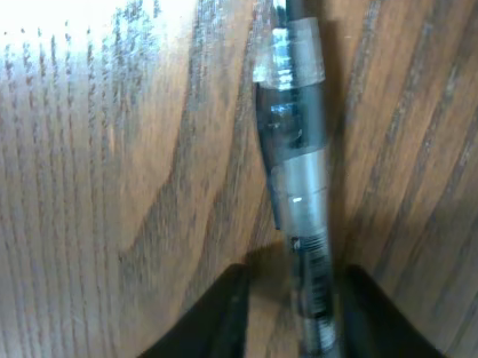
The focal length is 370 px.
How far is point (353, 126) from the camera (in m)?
0.082
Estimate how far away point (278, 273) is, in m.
0.099
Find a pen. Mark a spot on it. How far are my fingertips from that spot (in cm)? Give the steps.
Where the fingertips would meet: pixel (288, 283), depth ≈ 9.5 cm
Pen: pixel (287, 68), depth ≈ 7.1 cm
Ahead = object depth - fingertip depth = 7.1 - 9.5 = -2.4 cm
Right of the fingertips ≈ 0.0 cm
Down from the fingertips ≈ -5.0 cm
Distance = √(ahead² + right² + down²) = √((-2.4)² + 0.0² + (-5.0)²) = 5.5 cm
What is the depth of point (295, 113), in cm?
7.4
